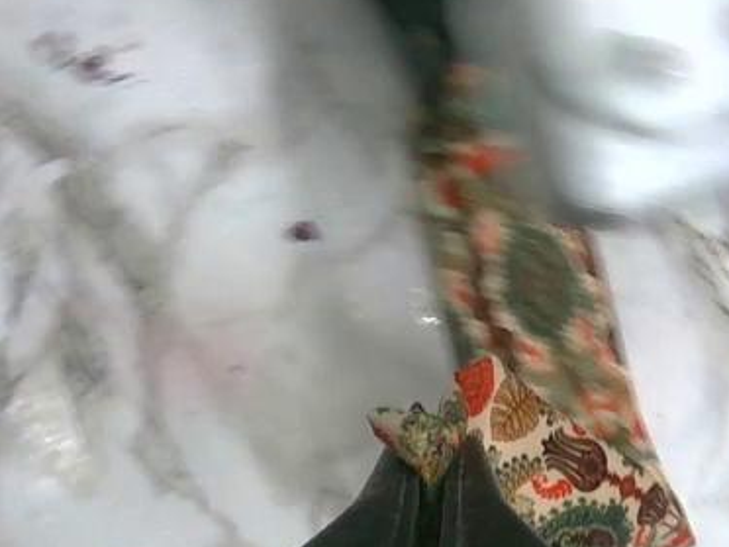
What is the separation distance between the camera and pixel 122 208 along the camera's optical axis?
9.97 inches

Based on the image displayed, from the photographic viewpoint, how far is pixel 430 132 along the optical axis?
0.264m

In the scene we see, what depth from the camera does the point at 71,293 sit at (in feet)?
0.824

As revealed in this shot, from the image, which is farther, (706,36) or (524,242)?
(524,242)

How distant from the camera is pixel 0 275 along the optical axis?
0.813 ft

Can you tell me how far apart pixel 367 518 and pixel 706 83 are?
2.76 inches

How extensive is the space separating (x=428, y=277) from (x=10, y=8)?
0.486 ft

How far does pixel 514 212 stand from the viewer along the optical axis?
262 millimetres

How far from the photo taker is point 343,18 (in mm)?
264

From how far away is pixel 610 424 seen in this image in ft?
0.894

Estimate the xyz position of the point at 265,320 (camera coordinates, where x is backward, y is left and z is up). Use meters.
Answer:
(-0.261, 0.032, -0.016)

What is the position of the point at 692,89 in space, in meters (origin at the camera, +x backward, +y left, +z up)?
(-0.093, -0.040, 0.023)

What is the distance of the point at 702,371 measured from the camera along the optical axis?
29.1cm

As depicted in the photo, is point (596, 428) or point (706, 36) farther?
point (596, 428)

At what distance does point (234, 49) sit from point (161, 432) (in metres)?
0.124

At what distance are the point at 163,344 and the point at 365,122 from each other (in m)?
0.098

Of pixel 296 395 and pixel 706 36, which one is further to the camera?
pixel 296 395

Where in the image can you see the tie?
(549, 391)
